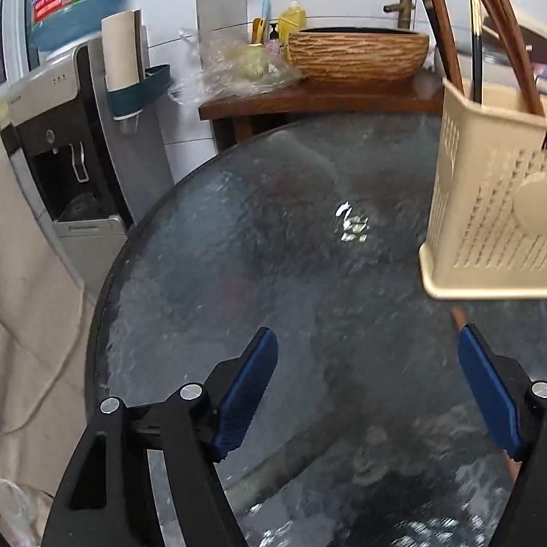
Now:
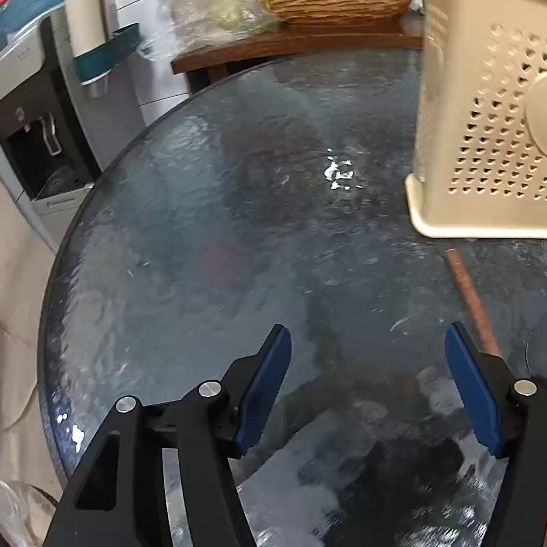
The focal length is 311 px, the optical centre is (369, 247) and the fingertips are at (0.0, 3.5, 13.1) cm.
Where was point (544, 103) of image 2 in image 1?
[529, 198]
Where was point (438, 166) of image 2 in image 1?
[446, 246]
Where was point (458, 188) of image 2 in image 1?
[460, 262]
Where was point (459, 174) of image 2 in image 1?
[462, 251]
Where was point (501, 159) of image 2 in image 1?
[494, 239]
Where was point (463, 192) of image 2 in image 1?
[464, 266]
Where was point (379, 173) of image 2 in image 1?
[393, 230]
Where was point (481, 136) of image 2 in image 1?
[479, 224]
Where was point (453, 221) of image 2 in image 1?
[456, 286]
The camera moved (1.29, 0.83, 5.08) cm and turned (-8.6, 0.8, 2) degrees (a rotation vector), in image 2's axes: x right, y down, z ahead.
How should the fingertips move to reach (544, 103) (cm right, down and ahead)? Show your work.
Same point in image 1: (529, 198)
Lens distortion: too large to triangulate
Estimated depth ≈ 11.8 cm
Right of the camera ≈ 8.2 cm
Down from the camera ≈ -6.8 cm
From the fingertips = (right, down, depth) - fingertips = (8.2, -6.8, 11.8) - (0.0, 3.5, 13.1) = (8.2, -10.3, -1.3) cm
Would closing now pinch that exact spot? no
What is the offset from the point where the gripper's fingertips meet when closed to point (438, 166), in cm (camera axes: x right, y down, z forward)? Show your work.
Same point in image 1: (446, 246)
Lens distortion: too large to triangulate
Estimated depth ≈ 15.6 cm
Right of the camera ≈ 3.6 cm
Down from the camera ≈ -4.2 cm
From the fingertips = (right, down, depth) - fingertips = (3.6, -4.2, 15.6) - (0.0, 3.5, 13.1) = (3.6, -7.7, 2.5) cm
Would closing now pinch that exact spot? no
